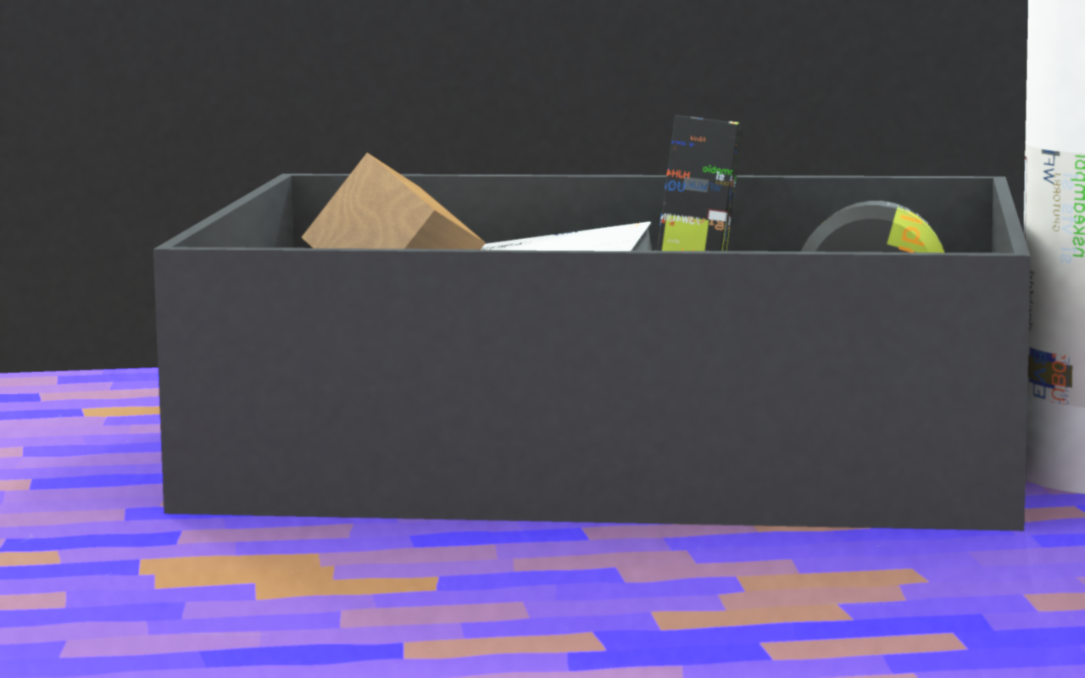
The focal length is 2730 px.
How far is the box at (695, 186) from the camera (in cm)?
128.7
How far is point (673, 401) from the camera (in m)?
1.181
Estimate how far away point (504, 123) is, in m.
1.894
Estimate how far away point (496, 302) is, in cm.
118.3
